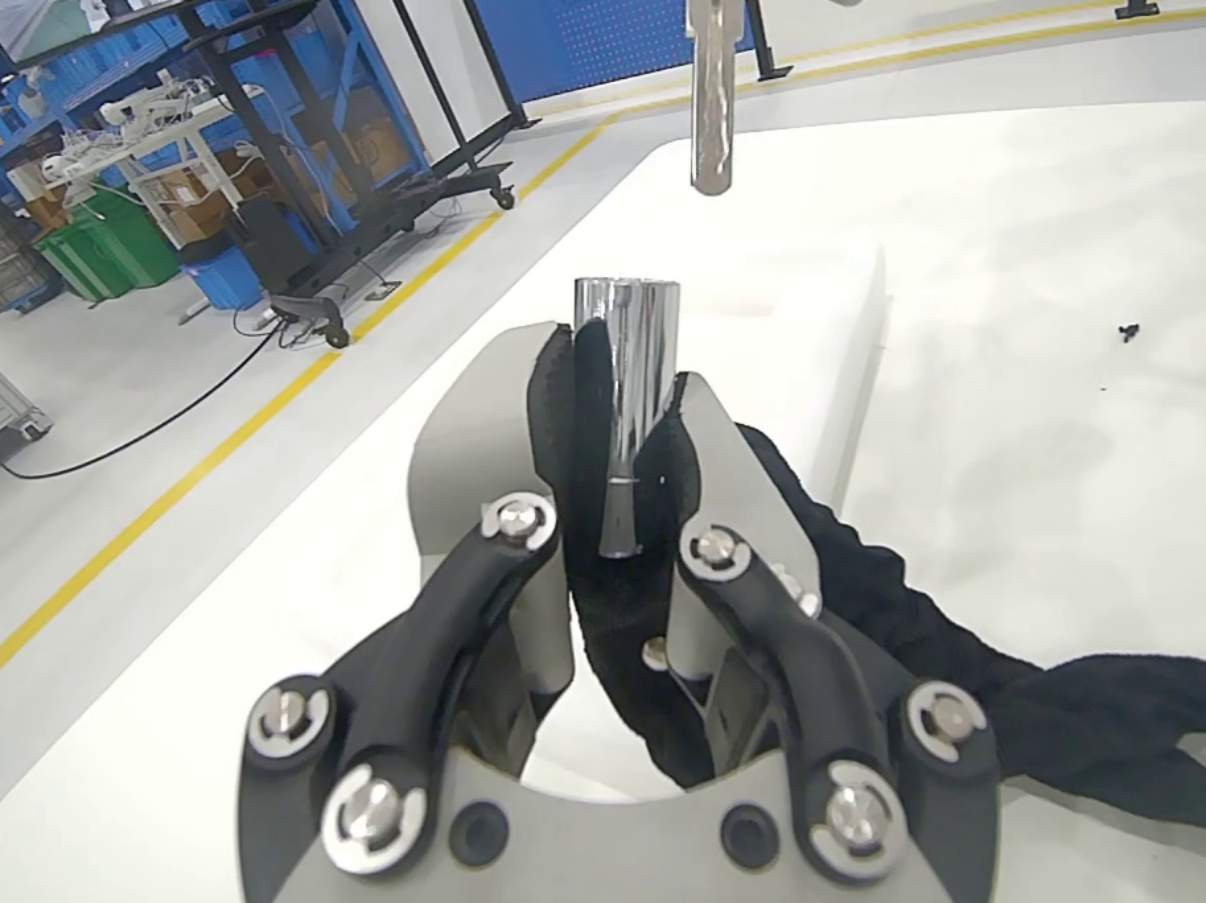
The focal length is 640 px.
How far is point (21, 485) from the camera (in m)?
2.017
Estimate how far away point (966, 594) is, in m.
0.230
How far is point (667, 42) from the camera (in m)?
3.101
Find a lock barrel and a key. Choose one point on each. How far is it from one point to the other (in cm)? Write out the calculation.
Lock barrel: at (629, 317), depth ~ 11.4 cm
Key: at (712, 78), depth ~ 11.0 cm
Gap across the image ~ 4.4 cm
Depth gap = 11.4 - 11.0 = 0.4 cm
Distance = sqrt(gap across the image**2 + depth gap**2) = sqrt(4.4**2 + 0.4**2) = 4.4 cm
